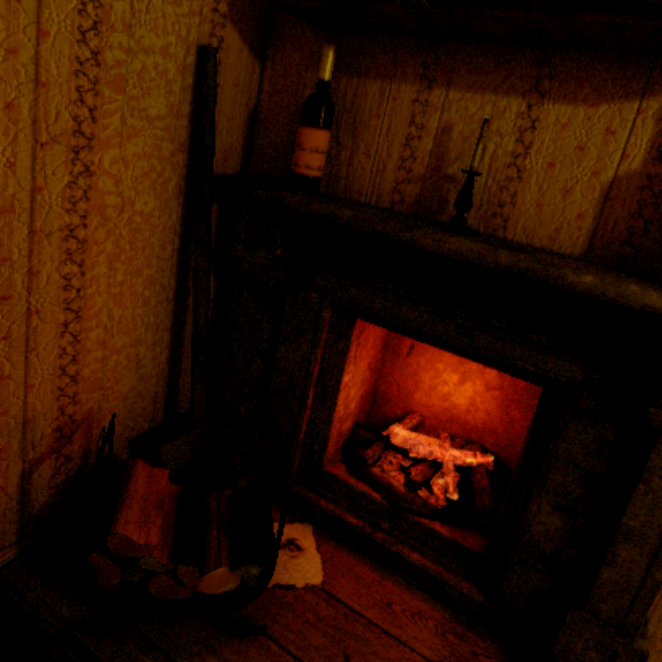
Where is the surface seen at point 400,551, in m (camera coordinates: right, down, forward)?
(0.24, 0.77, 1.95)

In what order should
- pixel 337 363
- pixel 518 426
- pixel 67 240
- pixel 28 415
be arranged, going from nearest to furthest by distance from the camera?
1. pixel 67 240
2. pixel 28 415
3. pixel 337 363
4. pixel 518 426

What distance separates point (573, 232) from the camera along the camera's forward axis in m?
1.49

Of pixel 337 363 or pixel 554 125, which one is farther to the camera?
pixel 337 363

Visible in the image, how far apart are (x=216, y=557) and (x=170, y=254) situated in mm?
974

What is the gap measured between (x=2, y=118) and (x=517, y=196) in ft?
4.51

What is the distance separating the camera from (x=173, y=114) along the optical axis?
1541 millimetres

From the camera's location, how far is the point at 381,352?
2.39m

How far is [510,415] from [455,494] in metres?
0.42

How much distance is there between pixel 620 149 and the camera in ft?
4.57

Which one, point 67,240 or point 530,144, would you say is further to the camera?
point 530,144

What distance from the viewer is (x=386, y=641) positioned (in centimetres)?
170

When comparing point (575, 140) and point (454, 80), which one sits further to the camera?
point (454, 80)

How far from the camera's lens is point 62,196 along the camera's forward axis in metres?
1.32

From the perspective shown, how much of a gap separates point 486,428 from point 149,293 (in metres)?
1.48

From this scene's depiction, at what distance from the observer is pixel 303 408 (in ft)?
6.59

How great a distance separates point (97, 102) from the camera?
130 centimetres

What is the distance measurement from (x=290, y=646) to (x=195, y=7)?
6.31 feet

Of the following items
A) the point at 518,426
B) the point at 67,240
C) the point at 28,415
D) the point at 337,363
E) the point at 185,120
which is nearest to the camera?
the point at 67,240

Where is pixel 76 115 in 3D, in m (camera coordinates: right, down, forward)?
(-0.67, -0.56, 1.26)

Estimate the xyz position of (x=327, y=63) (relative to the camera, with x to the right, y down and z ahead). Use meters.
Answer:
(-0.01, -0.85, 1.58)

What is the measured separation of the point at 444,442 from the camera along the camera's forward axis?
227cm

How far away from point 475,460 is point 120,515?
4.48ft
